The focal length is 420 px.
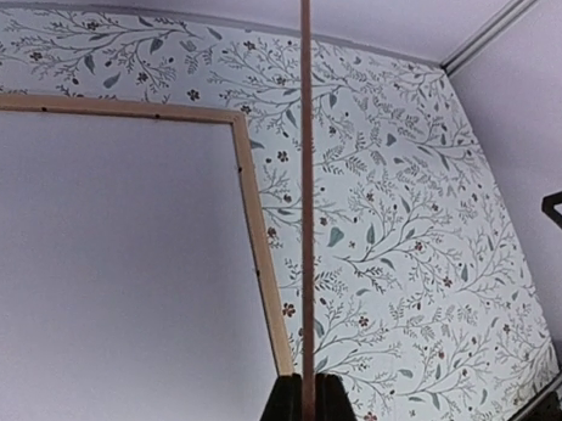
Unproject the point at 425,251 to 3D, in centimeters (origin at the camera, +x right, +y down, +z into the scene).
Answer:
(21.6, 6.3, 59.7)

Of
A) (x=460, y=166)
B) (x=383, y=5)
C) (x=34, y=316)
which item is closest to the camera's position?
(x=34, y=316)

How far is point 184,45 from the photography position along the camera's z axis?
540mm

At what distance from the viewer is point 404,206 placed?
612mm

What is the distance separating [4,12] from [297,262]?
50.5 cm

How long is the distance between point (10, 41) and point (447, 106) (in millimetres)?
783

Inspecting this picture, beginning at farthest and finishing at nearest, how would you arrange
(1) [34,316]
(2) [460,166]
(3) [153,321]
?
(2) [460,166] > (3) [153,321] > (1) [34,316]

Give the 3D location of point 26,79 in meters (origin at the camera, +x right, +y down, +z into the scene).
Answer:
(-0.305, -0.148, 0.413)

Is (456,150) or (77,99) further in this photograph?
(456,150)

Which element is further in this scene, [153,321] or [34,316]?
[153,321]

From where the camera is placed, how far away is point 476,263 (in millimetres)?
644

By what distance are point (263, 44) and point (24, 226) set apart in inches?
17.18

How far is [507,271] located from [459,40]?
507 millimetres

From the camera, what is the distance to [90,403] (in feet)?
1.084

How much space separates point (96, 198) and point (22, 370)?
19.0 centimetres

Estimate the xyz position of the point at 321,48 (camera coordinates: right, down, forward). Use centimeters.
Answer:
(6.9, -28.0, 67.6)

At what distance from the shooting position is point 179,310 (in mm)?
405

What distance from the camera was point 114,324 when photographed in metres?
0.371

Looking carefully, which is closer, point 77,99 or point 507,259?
point 77,99

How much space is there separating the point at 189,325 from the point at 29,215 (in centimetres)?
19.6

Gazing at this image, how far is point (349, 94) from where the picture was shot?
65.9 cm

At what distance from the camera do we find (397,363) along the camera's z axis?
0.496 meters

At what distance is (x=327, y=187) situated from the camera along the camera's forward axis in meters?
0.557
